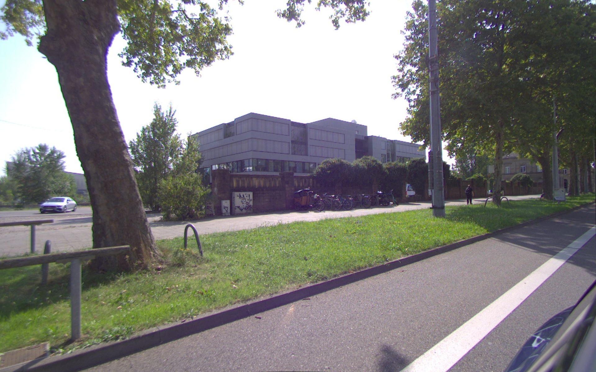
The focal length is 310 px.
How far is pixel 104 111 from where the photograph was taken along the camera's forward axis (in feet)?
16.5

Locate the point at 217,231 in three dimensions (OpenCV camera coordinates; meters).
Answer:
(-2.47, 1.50, 9.87)

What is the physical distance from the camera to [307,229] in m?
9.17

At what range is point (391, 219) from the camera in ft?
36.5

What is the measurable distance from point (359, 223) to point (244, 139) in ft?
171

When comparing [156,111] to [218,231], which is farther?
[156,111]

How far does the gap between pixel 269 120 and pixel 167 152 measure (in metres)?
36.4

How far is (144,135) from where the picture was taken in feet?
90.7

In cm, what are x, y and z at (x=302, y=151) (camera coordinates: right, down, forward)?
(192, -662, 6779)

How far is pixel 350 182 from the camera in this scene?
943 inches

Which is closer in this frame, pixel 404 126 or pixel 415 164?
pixel 404 126

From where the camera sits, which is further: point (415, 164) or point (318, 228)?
point (415, 164)

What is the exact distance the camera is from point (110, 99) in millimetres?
5128

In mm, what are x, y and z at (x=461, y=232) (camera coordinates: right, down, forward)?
(4621, 1325, 8483)

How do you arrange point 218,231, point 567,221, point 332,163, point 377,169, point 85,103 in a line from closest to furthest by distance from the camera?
point 85,103, point 218,231, point 567,221, point 332,163, point 377,169

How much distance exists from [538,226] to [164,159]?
26.2 meters

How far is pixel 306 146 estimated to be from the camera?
68.7 metres

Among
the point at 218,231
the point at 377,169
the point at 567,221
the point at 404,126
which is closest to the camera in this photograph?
the point at 218,231

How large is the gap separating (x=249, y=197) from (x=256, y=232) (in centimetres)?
832

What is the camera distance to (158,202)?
14412mm

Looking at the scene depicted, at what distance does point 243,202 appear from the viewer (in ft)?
55.6

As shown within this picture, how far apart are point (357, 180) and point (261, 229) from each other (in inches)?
625

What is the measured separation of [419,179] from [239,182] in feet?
70.9
